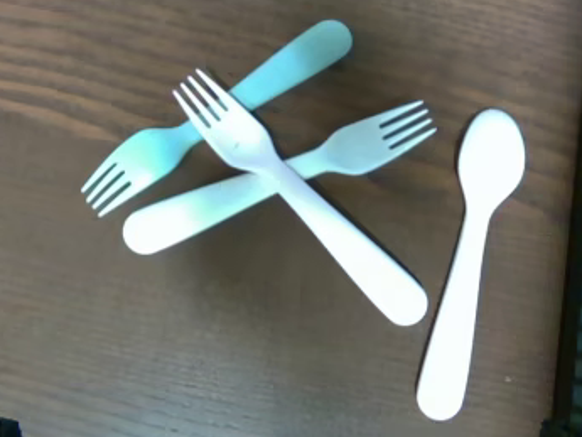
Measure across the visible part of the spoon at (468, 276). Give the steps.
Real span ≈ 15.9 cm
Endpoints: (440, 419), (502, 111)
Apparent span = √((502 - 440)² + (419 - 111)²) = 314 px
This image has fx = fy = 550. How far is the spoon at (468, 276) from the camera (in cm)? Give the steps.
Depth = focal length · real span / apparent span = 550 · 15.9 / 314 = 27.9 cm
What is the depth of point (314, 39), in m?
0.287
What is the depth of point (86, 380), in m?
0.258
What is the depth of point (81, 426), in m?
0.254
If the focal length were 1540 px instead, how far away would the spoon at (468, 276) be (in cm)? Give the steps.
Depth = focal length · real span / apparent span = 1540 · 15.9 / 314 = 78.0 cm
